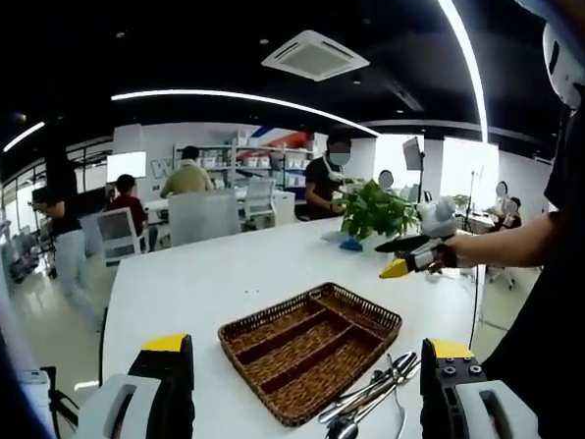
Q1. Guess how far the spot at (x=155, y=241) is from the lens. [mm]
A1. The spot at (x=155, y=241) sits about 2096 mm away.

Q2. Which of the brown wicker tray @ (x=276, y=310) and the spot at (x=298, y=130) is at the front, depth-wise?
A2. The brown wicker tray @ (x=276, y=310), it seems.

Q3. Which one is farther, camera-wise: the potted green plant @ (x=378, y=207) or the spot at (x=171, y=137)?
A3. The spot at (x=171, y=137) is more distant.

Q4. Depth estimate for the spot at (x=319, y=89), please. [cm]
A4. That's 354.8 cm.

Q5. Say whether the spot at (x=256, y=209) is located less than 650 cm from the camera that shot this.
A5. yes

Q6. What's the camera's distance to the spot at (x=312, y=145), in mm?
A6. It's roughly 5774 mm from the lens.

